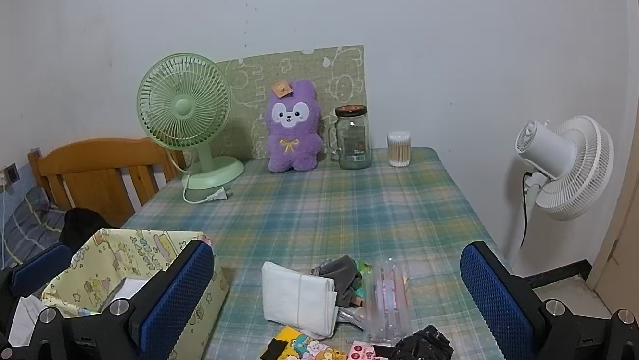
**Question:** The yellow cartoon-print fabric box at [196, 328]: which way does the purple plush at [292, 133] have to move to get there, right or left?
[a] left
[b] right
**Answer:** [a] left

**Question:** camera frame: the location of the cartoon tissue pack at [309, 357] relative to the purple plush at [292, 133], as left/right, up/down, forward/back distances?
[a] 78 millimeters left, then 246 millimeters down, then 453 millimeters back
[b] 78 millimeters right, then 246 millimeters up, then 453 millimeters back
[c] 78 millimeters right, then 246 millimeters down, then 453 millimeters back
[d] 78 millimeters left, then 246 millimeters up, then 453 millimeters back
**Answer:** [c] 78 millimeters right, then 246 millimeters down, then 453 millimeters back

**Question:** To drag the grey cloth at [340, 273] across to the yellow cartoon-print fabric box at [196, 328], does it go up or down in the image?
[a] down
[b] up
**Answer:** [a] down

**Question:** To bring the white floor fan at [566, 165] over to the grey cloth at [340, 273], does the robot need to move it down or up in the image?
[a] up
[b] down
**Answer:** [b] down

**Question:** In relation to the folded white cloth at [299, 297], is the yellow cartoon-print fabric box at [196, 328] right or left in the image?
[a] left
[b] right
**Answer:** [a] left

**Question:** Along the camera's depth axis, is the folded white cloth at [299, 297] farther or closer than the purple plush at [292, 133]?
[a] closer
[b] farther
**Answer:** [a] closer

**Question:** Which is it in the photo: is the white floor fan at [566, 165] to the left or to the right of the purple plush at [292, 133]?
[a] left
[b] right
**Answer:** [b] right

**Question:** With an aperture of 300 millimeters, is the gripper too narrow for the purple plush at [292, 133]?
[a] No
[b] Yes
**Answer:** [a] No

